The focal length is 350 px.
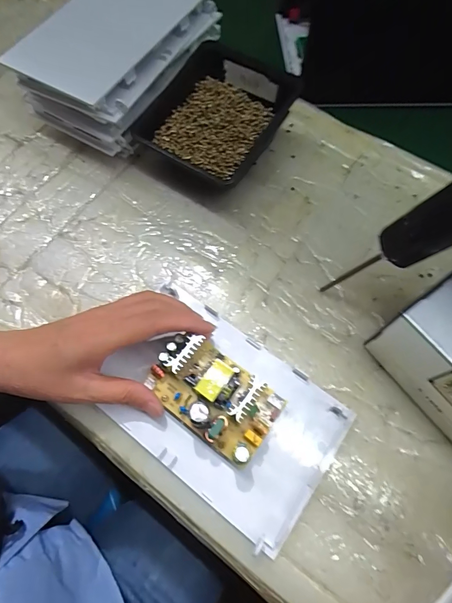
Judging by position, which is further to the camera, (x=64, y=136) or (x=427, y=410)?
(x=64, y=136)

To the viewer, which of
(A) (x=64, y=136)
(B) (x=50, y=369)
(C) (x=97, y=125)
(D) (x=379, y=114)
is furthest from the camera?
(D) (x=379, y=114)

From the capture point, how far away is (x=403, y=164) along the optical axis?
1.263 feet

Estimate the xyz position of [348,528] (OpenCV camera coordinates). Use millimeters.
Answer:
(87, 163, 252)

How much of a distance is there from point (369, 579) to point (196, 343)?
20.0 centimetres

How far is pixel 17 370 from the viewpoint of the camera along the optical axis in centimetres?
24.7

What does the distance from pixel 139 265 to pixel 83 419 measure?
0.481 feet

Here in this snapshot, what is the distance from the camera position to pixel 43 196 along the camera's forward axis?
0.373 meters

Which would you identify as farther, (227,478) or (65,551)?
(65,551)

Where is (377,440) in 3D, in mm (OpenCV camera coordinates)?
(119, 109, 276)

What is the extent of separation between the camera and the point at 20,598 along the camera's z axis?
29.8 cm

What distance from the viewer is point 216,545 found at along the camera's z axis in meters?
0.252

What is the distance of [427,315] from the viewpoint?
0.238 meters

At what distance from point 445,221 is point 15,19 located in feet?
1.888

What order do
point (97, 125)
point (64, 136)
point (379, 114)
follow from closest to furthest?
point (97, 125) → point (64, 136) → point (379, 114)

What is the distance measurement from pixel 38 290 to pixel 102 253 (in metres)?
0.067

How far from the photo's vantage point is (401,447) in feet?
0.904

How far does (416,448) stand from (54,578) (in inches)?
13.60

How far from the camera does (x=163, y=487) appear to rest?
26.4 cm

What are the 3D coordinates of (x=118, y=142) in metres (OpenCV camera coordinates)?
(-0.112, -0.167, 0.368)

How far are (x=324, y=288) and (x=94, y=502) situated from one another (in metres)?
0.375

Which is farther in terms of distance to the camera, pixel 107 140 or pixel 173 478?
pixel 107 140

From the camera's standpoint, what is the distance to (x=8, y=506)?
368mm
